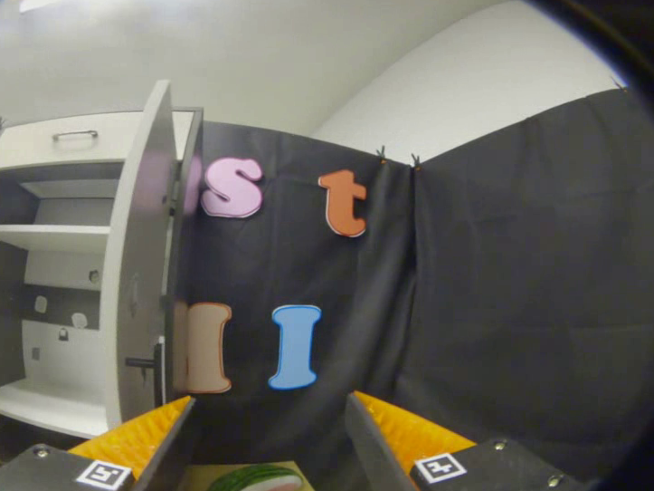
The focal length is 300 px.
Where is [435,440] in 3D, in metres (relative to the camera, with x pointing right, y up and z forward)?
(0.050, -0.085, 0.086)

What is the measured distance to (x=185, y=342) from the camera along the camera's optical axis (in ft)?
2.09

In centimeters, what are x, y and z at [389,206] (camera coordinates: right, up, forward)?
(25.0, 17.8, 112.2)

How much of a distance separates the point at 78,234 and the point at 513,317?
110.8 centimetres

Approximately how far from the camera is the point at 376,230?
3.501 feet

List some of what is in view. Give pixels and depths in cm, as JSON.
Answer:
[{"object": "cabinet", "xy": [48, 245], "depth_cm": 46.2}, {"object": "watermelon slice", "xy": [254, 488], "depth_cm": 46.7}]

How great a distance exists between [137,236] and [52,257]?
61.4cm

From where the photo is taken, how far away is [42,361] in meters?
0.44

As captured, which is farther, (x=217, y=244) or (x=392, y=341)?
(x=392, y=341)

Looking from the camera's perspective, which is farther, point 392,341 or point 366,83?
point 366,83

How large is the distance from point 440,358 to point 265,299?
63.9 centimetres

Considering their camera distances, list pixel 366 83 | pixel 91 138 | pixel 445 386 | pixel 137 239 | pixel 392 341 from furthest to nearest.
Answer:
pixel 366 83
pixel 392 341
pixel 445 386
pixel 91 138
pixel 137 239

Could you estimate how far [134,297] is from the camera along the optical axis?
0.794ft

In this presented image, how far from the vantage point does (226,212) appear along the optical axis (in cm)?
83.9

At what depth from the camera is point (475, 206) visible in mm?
928

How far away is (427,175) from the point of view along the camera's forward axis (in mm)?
1161

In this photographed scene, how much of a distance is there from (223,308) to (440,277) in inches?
29.48

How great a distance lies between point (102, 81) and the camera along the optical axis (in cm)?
133.8
